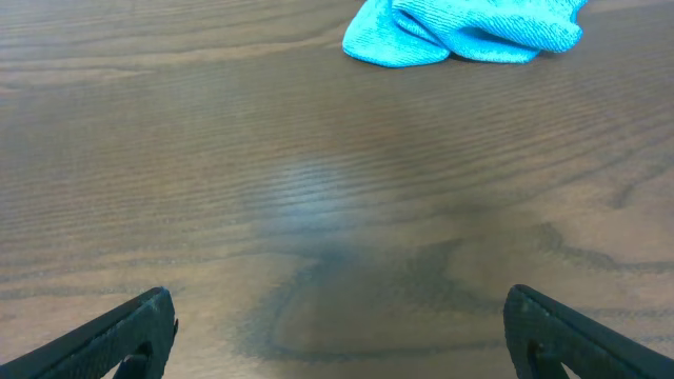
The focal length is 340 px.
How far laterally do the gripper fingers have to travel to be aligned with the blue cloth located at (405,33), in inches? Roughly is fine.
2 in right
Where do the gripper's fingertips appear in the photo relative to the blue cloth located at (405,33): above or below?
below
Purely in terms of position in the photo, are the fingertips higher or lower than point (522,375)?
higher
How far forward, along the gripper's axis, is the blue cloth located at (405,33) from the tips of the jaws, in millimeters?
about 213 mm
